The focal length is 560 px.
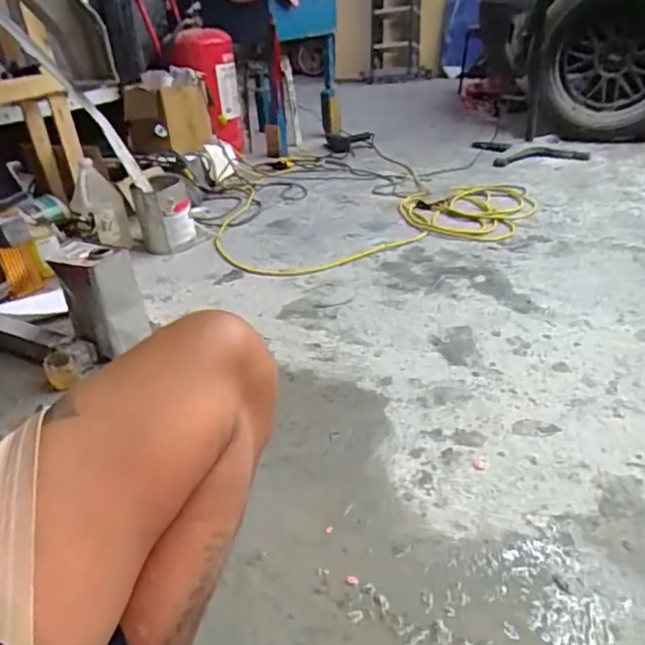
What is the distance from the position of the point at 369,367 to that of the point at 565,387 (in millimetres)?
365

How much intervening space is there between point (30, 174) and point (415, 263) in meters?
1.404

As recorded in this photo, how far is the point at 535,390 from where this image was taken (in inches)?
40.12

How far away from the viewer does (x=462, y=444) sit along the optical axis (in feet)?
3.006

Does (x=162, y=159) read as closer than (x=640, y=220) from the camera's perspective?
No

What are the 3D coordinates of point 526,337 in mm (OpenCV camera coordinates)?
(428, 32, 1177)

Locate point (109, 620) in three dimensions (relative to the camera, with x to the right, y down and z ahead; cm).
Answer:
(-15.1, 21.1, 39.7)

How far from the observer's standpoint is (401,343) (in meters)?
1.204

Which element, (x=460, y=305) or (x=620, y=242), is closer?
(x=460, y=305)

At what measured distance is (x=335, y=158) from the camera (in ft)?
8.320

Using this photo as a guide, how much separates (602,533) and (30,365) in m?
1.113

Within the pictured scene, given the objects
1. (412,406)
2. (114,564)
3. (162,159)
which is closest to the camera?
(114,564)

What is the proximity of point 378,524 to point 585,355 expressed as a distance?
1.943 ft

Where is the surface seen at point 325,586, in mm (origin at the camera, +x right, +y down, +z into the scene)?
(3, 335, 713)

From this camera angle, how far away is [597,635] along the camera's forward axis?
0.626 metres

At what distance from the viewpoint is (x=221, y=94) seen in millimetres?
2593

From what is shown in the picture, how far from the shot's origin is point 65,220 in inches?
68.01

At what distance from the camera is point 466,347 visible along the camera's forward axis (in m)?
1.171

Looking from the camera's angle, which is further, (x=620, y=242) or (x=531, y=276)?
(x=620, y=242)

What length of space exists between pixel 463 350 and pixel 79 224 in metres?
1.202

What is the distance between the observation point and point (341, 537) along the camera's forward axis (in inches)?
30.25

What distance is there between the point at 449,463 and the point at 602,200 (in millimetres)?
1444

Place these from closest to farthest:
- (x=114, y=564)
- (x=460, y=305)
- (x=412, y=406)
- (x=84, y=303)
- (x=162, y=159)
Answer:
(x=114, y=564) < (x=412, y=406) < (x=84, y=303) < (x=460, y=305) < (x=162, y=159)
